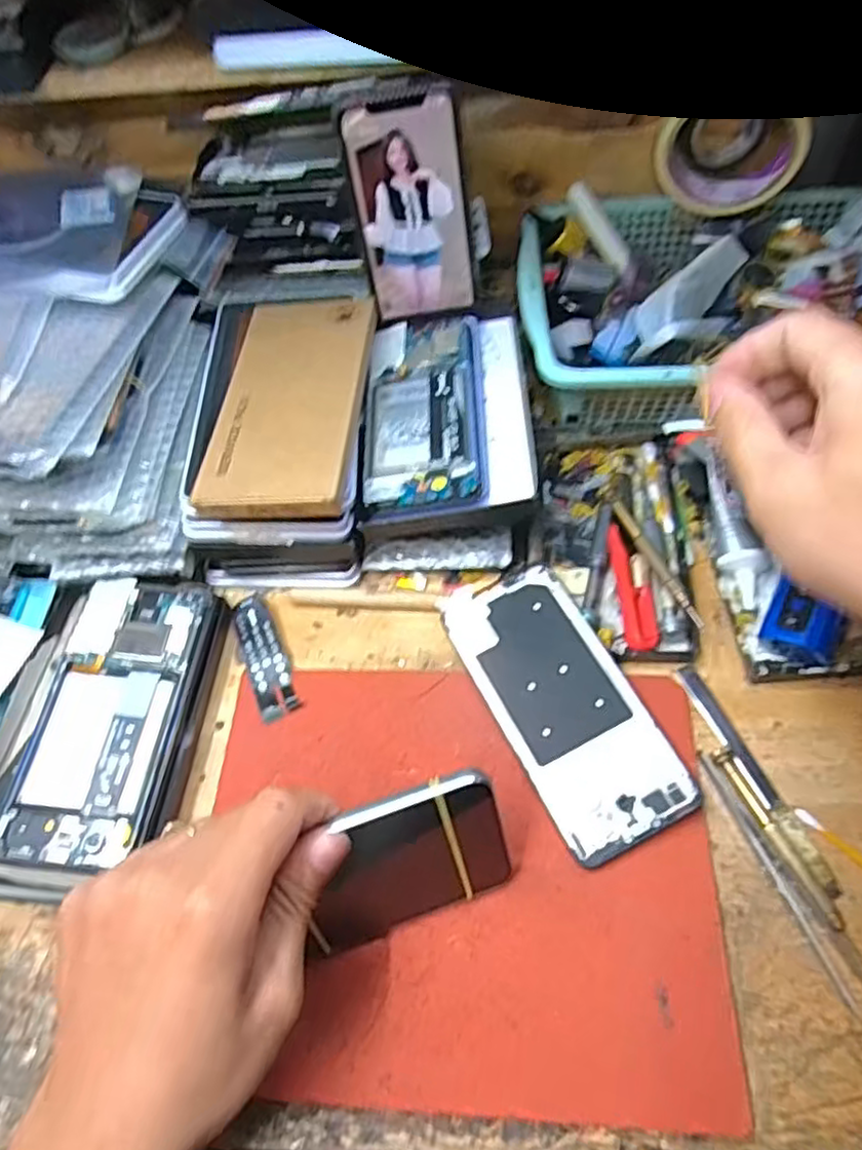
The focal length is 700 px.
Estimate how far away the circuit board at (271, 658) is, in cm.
42.6
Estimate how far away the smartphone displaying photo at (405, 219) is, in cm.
45.0
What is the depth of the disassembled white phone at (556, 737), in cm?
37.8
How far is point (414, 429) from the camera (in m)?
0.434
